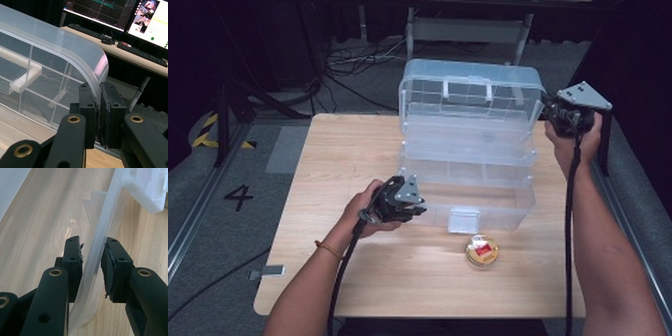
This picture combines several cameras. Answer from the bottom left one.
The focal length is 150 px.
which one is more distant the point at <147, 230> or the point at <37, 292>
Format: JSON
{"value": "point at <147, 230>"}
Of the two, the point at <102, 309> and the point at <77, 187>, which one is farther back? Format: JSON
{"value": "point at <77, 187>"}
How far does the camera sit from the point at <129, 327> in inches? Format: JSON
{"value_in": 5.9}
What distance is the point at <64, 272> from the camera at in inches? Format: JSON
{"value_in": 3.1}
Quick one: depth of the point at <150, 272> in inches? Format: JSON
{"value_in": 3.0}
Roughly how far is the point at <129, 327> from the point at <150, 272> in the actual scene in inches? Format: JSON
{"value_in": 3.9}
